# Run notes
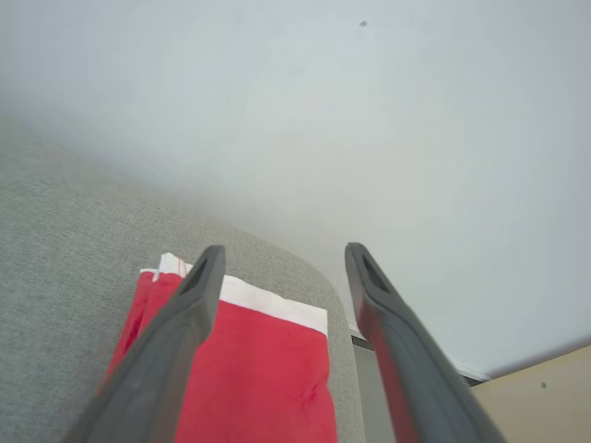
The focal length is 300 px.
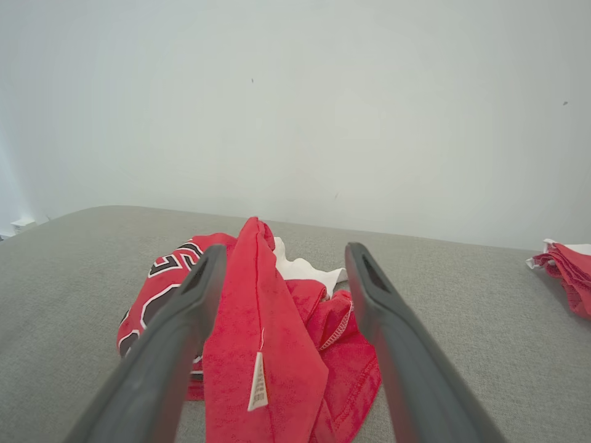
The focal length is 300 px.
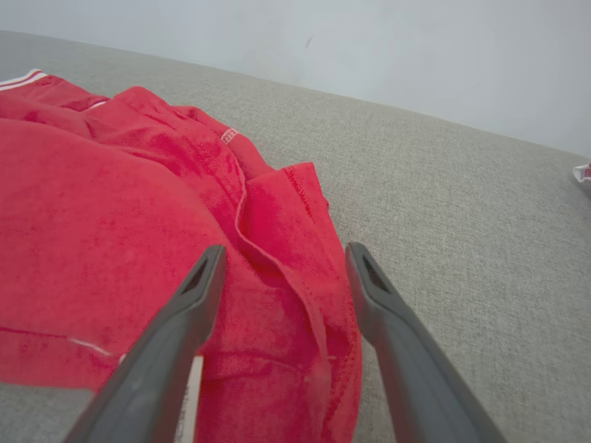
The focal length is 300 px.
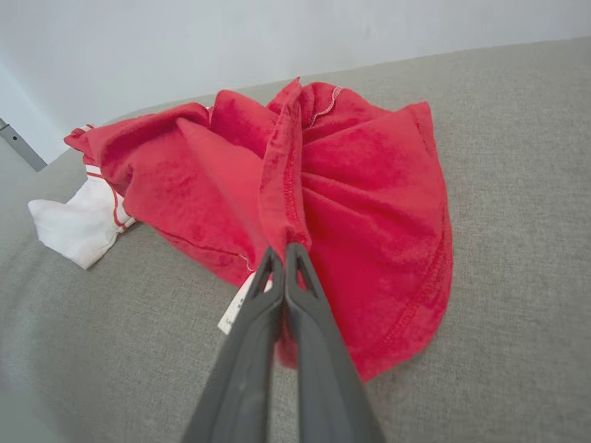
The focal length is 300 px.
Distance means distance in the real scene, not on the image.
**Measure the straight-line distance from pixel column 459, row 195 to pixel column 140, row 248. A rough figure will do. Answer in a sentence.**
distance from pixel column 459, row 195 to pixel column 140, row 248 is roughly 249 mm

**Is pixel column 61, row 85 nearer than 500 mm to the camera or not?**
No.

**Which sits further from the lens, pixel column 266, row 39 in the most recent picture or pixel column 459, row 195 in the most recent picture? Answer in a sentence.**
Comparing pixel column 459, row 195 in the most recent picture with pixel column 266, row 39 in the most recent picture, the object at greater depth is pixel column 266, row 39 in the most recent picture.

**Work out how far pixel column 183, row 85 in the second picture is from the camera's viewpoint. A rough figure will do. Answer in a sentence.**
The distance from the camera to pixel column 183, row 85 in the second picture comes out to 715 mm.

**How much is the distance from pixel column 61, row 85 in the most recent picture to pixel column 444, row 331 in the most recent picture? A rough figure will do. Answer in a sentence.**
distance from pixel column 61, row 85 in the most recent picture to pixel column 444, row 331 in the most recent picture is roughly 1221 mm

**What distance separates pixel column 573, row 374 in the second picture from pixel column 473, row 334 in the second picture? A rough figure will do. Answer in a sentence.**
The distance of pixel column 573, row 374 in the second picture from pixel column 473, row 334 in the second picture is about 78 mm.

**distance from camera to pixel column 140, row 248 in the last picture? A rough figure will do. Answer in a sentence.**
As far as I can tell, pixel column 140, row 248 in the last picture is 257 mm from the camera.

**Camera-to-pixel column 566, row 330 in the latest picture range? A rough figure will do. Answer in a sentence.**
Seen from the camera, pixel column 566, row 330 in the latest picture lies at a depth of 123 mm.

